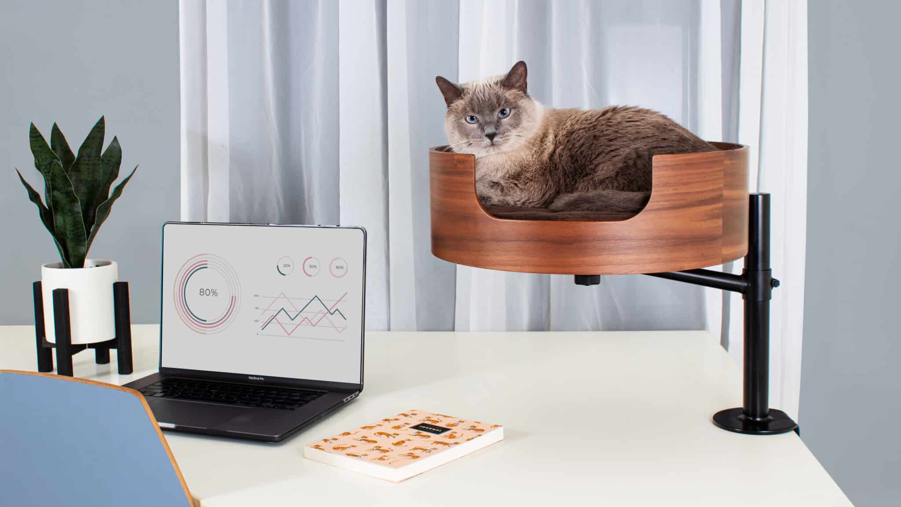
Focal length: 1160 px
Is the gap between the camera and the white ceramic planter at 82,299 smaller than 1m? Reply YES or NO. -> NO
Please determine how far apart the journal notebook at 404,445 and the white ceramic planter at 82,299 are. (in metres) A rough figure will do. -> 0.7
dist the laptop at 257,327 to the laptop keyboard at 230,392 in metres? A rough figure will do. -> 0.1
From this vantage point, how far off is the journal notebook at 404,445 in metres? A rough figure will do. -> 1.5
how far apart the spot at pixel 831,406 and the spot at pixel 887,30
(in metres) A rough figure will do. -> 0.7
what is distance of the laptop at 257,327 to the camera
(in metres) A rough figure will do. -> 1.8
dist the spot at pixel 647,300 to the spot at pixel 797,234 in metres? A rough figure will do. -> 0.3
